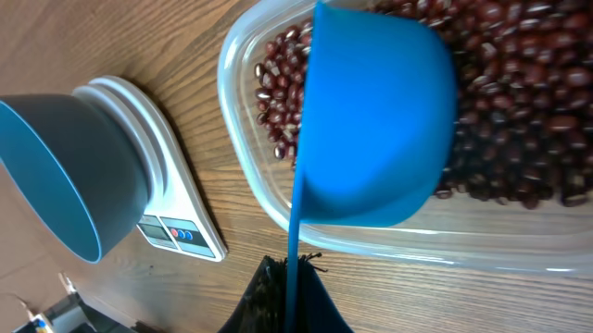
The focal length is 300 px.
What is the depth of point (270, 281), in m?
0.07
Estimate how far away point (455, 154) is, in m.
0.13
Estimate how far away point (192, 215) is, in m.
0.31
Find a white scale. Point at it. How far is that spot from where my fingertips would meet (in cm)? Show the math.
Where the fingertips would meet: pixel (293, 275), depth: about 9.5 cm
White scale: pixel (176, 227), depth: about 34.2 cm
Ahead = object depth - fingertip depth = 34.2 - 9.5 = 24.7 cm
Right of the fingertips: about -13.4 cm
Down from the fingertips: about 3.6 cm
Total distance = sqrt(ahead^2 + right^2 + down^2) = sqrt(24.7^2 + (-13.4)^2 + 3.6^2) = 28.3 cm
